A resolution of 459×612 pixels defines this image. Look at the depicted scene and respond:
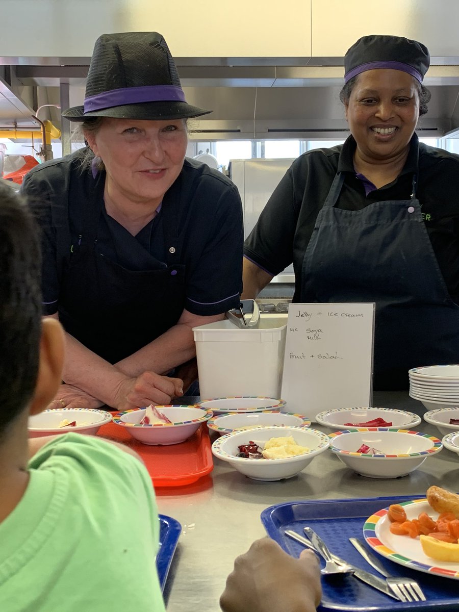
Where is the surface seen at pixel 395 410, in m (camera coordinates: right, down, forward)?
(0.37, 0.24, 1.41)

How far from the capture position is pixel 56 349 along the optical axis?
0.49m

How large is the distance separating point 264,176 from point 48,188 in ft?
9.61

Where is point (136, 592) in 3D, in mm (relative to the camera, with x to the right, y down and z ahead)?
(-69, 213, 465)

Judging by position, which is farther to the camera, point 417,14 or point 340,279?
point 417,14

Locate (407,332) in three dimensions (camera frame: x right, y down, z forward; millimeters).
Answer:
(557, 82, 1953)

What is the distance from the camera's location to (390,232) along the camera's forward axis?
198 centimetres

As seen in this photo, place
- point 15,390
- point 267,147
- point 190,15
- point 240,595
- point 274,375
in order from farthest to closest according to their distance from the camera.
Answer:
point 267,147 > point 190,15 > point 274,375 > point 240,595 > point 15,390

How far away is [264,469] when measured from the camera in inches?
42.9

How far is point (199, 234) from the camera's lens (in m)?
1.79

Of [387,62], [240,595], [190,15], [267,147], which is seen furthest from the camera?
[267,147]

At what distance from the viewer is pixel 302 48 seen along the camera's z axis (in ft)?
9.00

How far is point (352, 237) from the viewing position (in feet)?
6.55

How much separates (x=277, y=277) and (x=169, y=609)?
3.62 metres

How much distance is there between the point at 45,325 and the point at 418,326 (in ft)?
5.37

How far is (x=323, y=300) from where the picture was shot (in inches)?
80.0

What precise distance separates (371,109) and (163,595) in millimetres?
1658

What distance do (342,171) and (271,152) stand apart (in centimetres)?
322

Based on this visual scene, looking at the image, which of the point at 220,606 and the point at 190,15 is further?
the point at 190,15

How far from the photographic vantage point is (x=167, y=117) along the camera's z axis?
60.1 inches

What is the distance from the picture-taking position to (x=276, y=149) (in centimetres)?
519

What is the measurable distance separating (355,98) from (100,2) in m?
1.35

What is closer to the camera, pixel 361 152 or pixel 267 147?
pixel 361 152
